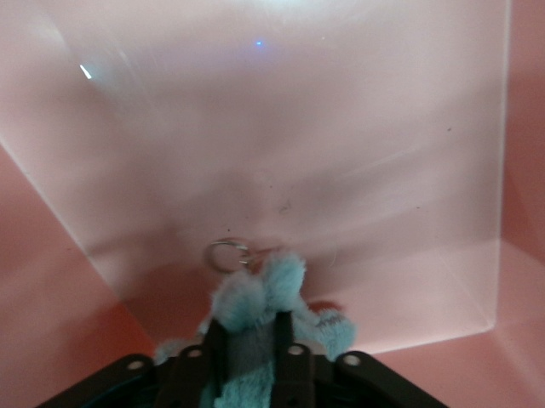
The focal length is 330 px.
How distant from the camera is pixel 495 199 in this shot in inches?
6.50

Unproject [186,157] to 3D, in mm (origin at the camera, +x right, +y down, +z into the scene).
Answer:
(-42, -23, 156)

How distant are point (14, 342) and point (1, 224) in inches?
2.04

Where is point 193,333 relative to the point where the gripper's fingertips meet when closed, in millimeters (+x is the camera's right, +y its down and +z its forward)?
(-43, 26, 56)

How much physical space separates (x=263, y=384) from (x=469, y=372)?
150 mm

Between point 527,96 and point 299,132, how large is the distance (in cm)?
9.1

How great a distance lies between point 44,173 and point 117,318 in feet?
0.31

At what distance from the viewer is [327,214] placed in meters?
0.17

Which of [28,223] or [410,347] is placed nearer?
[28,223]

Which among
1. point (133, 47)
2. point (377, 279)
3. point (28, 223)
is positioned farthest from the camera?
point (377, 279)

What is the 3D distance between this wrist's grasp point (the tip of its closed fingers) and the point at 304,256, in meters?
0.05

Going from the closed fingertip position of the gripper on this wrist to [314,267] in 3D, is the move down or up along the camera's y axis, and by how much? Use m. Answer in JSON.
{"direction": "up", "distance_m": 0.024}

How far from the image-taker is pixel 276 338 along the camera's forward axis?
0.13 meters

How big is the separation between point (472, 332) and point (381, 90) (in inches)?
7.04

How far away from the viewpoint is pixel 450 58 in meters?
0.13

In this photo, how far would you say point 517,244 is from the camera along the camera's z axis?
163mm

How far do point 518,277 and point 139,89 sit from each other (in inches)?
8.21

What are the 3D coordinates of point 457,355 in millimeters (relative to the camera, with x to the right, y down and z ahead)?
(120, 99, 214)

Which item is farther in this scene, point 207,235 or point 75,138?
point 207,235

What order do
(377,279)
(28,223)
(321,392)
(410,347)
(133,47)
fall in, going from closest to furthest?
(321,392) < (133,47) < (28,223) < (377,279) < (410,347)

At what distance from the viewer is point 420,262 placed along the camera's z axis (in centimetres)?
18.8

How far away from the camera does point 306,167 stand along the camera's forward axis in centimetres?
15.9

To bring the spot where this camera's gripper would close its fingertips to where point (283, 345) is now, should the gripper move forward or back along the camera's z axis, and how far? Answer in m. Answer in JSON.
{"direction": "back", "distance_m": 0.041}

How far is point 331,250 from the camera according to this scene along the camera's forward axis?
0.603 feet

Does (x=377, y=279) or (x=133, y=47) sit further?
(x=377, y=279)

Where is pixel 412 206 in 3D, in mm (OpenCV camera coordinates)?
(71, 0, 169)

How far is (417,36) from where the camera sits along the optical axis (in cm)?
12.9
